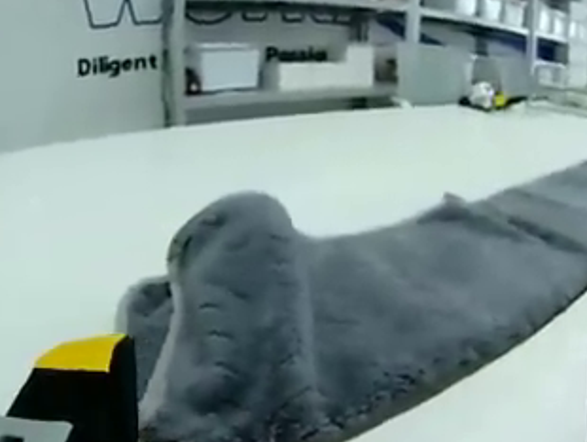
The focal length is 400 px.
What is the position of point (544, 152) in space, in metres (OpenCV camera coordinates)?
(0.459, -0.116, 0.630)

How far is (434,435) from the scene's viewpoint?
162mm

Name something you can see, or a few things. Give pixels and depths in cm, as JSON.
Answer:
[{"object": "grey towel", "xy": [391, 291], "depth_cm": 26.8}, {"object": "white table", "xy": [33, 226], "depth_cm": 39.6}]

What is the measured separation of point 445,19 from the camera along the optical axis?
2816 mm

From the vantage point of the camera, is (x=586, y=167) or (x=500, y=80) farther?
(x=500, y=80)

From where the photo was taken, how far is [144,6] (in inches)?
84.99

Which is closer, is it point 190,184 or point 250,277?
point 250,277

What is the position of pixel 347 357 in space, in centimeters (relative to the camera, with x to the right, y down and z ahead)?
(2.7, 7.4, 20.7)

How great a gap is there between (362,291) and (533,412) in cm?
14.0

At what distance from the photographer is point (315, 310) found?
25.4 centimetres

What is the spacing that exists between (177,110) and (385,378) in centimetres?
194.4

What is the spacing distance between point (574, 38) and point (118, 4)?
4.683 metres

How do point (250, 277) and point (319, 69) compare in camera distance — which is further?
point (319, 69)

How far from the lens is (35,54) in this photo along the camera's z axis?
1.930m

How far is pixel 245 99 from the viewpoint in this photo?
2.159m

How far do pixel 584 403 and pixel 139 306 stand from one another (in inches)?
10.79

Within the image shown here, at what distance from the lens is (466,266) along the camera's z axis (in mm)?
289

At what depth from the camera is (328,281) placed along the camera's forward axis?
0.933 feet
